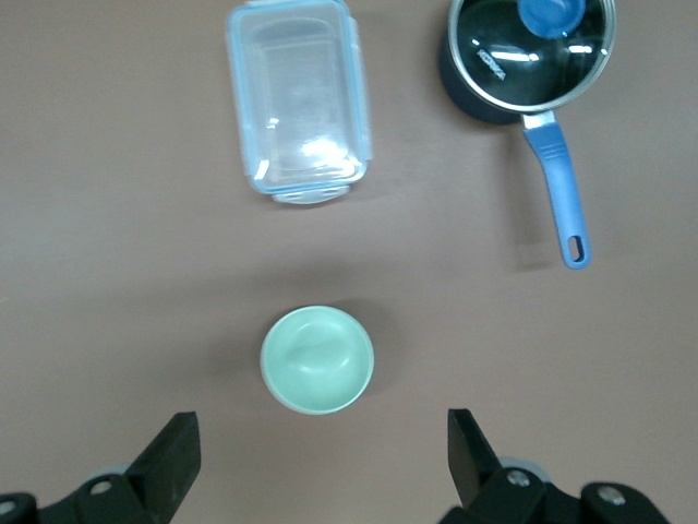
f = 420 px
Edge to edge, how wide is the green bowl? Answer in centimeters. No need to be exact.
14

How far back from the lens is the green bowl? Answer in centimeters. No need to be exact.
55

